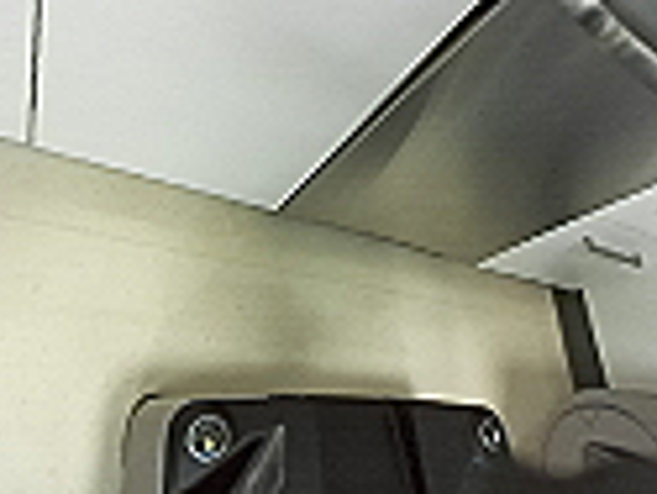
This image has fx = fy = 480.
- greater camera distance (the spot at column 522, row 365, the spot at column 155, row 296): the spot at column 522, row 365
- the spot at column 223, row 249 z-depth: 1066 mm
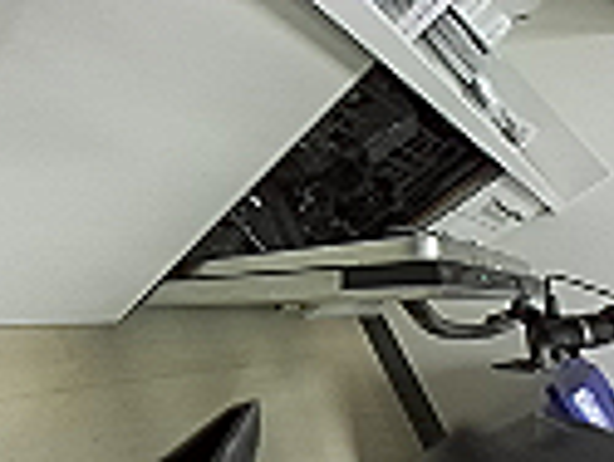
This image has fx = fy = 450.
- greater camera distance (the spot at column 198, row 164, the spot at column 542, row 56): the spot at column 542, row 56
- the spot at column 36, row 439 z-depth: 837 mm
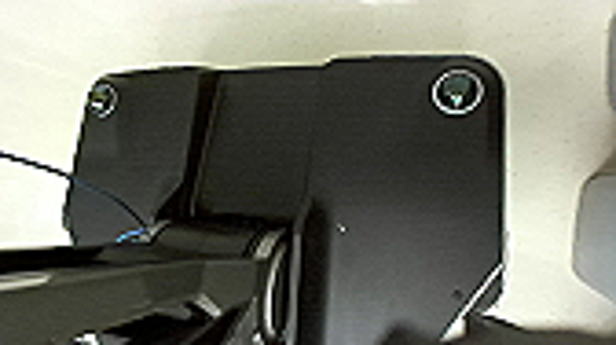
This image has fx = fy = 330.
- greater camera distance (the spot at column 379, row 141, the spot at column 144, row 207): the spot at column 144, row 207
- the spot at column 5, row 266 z-depth: 228 mm
